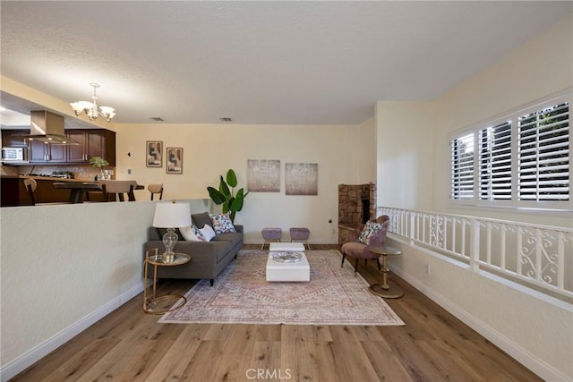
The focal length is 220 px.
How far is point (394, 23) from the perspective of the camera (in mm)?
2066

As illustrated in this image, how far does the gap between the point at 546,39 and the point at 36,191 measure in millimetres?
7316

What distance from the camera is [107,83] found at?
329cm

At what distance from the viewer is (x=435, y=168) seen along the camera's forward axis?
395cm

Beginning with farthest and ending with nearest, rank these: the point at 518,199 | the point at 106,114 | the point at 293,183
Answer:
the point at 293,183 > the point at 106,114 > the point at 518,199

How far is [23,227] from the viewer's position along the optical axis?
1537 mm

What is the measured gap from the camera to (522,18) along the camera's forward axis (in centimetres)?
204

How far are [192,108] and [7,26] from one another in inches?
92.6

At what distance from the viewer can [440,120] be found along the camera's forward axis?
3.81 m

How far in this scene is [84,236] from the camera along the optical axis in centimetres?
198

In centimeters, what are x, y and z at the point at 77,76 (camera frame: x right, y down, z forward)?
(-300, -164, 309)

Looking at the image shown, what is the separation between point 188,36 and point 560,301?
388cm

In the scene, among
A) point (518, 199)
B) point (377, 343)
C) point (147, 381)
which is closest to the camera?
point (147, 381)

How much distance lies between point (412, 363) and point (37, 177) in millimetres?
5855

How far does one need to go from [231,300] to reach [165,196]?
390cm

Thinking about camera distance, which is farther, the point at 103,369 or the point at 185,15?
the point at 185,15

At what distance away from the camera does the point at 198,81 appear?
128 inches

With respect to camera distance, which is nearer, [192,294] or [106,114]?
[192,294]

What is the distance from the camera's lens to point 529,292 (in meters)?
1.63

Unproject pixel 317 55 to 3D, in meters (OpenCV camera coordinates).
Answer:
(0.37, -1.62, 2.56)

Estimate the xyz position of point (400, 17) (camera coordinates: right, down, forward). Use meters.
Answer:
(1.06, -1.61, 1.99)

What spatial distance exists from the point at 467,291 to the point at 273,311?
1.95 metres

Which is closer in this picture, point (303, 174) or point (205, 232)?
point (205, 232)
